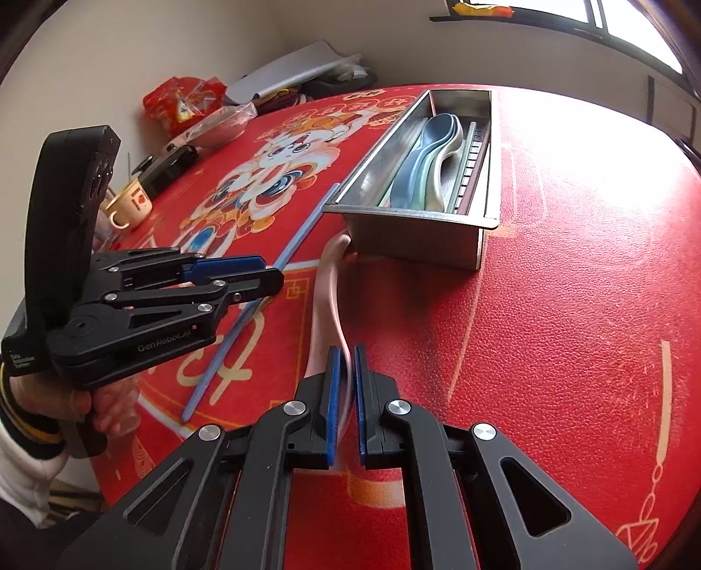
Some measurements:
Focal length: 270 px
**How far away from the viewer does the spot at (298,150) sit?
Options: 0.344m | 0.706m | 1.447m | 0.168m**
0.344m

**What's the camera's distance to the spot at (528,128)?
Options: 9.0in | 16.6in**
9.0in

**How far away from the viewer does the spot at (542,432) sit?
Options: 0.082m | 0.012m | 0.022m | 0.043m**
0.082m

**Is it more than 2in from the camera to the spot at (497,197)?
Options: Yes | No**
Yes

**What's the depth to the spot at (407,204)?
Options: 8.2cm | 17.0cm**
17.0cm

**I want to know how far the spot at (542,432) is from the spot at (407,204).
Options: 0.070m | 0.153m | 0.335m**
0.153m

